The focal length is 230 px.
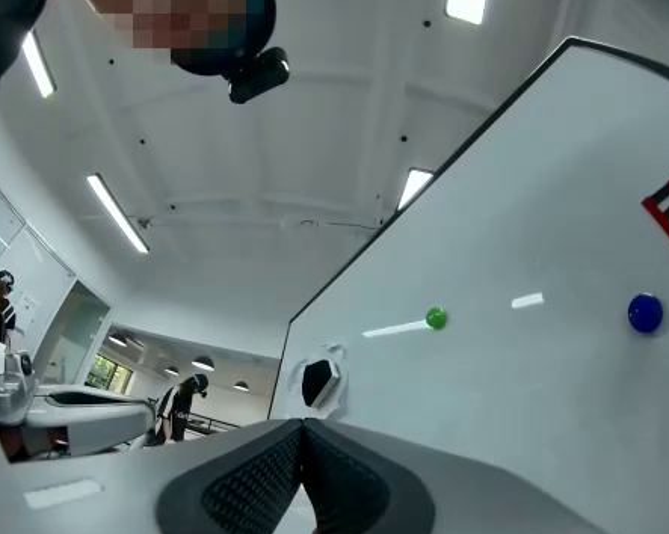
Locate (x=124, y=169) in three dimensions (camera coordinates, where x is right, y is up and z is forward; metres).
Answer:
(-2.919, 1.548, 2.417)

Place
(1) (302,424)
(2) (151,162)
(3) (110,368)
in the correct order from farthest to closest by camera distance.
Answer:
(3) (110,368) → (2) (151,162) → (1) (302,424)

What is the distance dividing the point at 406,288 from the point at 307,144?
2455mm

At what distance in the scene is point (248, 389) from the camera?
4267mm

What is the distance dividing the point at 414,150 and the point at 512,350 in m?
2.496

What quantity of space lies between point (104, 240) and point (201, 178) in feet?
8.038

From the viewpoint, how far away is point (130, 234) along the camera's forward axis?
220.6 centimetres

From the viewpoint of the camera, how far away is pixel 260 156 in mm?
2498

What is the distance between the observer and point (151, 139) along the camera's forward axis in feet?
7.170

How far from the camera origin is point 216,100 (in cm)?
196.9

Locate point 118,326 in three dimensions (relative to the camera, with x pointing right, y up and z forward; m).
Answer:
(-3.870, -0.940, 2.931)

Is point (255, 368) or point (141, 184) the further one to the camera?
point (255, 368)

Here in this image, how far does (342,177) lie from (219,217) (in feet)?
5.799

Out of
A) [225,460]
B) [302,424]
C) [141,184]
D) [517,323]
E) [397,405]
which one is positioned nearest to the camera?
[225,460]

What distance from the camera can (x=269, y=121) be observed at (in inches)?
86.32

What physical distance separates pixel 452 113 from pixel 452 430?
8.356 ft

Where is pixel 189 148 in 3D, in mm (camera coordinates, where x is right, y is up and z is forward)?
(-1698, 1515, 2351)

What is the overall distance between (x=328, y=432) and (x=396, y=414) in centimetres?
25.4

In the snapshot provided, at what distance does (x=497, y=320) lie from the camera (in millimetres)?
223

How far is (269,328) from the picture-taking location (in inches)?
135.87

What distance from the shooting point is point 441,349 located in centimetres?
27.2

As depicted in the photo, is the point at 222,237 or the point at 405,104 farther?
the point at 222,237

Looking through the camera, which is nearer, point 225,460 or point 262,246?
point 225,460
